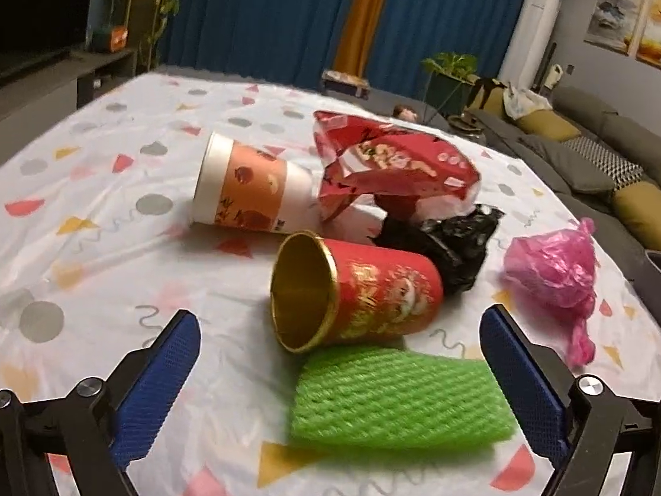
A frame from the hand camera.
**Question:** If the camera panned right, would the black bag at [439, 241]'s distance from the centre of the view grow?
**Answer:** no

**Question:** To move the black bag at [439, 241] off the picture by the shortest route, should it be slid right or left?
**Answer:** right

